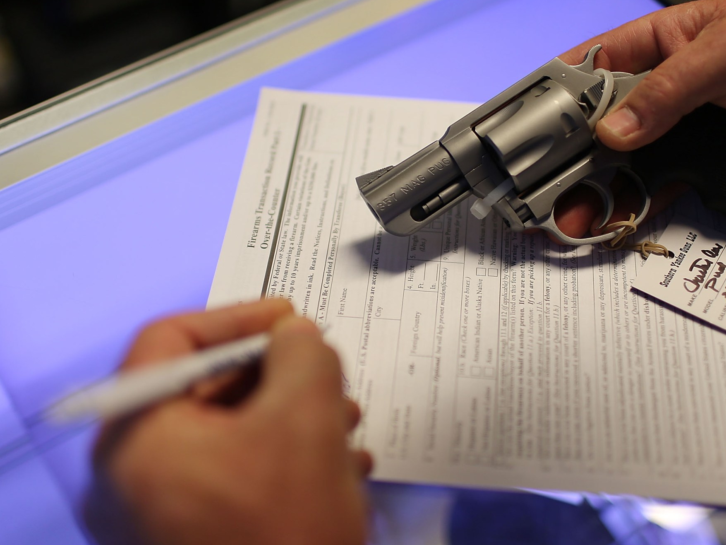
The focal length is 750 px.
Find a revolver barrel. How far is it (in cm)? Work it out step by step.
Position in the image: (414, 190)
Edge pixels: (370, 207), (461, 171)
Size in pixels = sqrt((461 - 370)**2 + (207 - 171)**2) = 98 px
Real size ~ 3.7 cm
Depth = focal length * real size / size in pixels = 750 * 3.7 / 98 = 28.3 cm
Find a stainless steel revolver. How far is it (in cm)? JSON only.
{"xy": [569, 157], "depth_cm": 29.1}
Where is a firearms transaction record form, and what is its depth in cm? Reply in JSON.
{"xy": [532, 338], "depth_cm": 28.8}
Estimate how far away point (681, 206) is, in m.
0.322
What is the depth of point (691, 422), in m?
0.268
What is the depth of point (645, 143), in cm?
28.8
